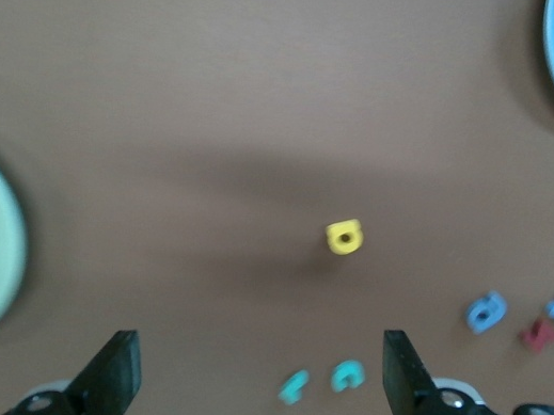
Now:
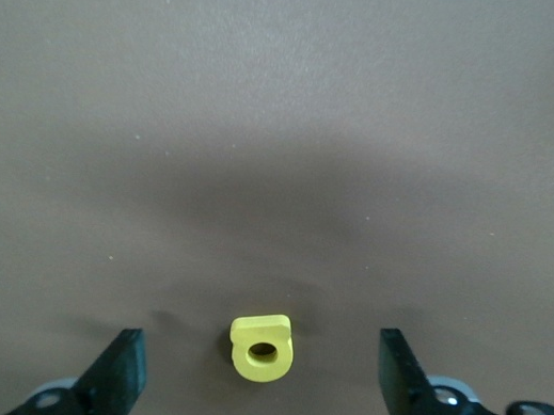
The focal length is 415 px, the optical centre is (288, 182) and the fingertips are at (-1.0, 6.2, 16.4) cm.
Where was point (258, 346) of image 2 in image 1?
[343, 235]
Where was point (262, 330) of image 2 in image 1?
[344, 228]
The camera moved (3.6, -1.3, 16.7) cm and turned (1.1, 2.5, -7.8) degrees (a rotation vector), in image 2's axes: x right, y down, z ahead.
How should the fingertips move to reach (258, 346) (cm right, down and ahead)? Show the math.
Same point in image 1: (343, 235)
Lens distortion: small
Without the rotation = (343, 235) rotated by (-1.1, -2.5, 7.8) degrees = (317, 249)
Parallax in y = 249 − 346 = -97 px
Pixels from centre = 249 − 182 = 67 px
Depth = (focal length × move down − pixels from centre × move ahead) ÷ parallax = (415 × (-1.3) − 67 × 16.7) ÷ (-97) = (-539.5 − 1118.9) ÷ (-97) = -1658.4 ÷ (-97) = 17.1 cm
Right of the camera = (x − centre x) × depth ÷ focal length = (258 − 288) × 17.1 ÷ 415 = -1.2 cm
Down from the camera = (y − centre y) × depth ÷ focal length = (346 − 182) × 17.1 ÷ 415 = 6.8 cm
From the fingertips = (right, down, depth) − fingertips = (-1.2, 6.8, 17.1) − (-1.0, 6.2, 16.4) = (-0.2, 0.6, 0.7) cm
Would the fingertips close on that exact spot? maybe
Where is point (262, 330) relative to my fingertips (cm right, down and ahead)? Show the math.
Same point in image 1: (344, 228)
Lens distortion: small
Without the rotation = (344, 228) rotated by (-1.1, -2.5, 7.8) degrees = (319, 242)
Parallax in y = 242 − 330 = -88 px
Pixels from centre = 242 − 182 = 60 px
Depth = (focal length × move down − pixels from centre × move ahead) ÷ parallax = (415 × (-1.3) − 60 × 16.7) ÷ (-88) = (-539.5 − 1002) ÷ (-88) = -1541.5 ÷ (-88) = 17.5 cm
Right of the camera = (x − centre x) × depth ÷ focal length = (262 − 288) × 17.5 ÷ 415 = -1.1 cm
Down from the camera = (y − centre y) × depth ÷ focal length = (330 − 182) × 17.5 ÷ 415 = 6.2 cm
From the fingertips = (right, down, depth) − fingertips = (-1.1, 6.2, 17.5) − (-1.0, 6.2, 16.4) = (-0.1, 0.0, 1.1) cm
Would the fingertips close on that exact spot? maybe
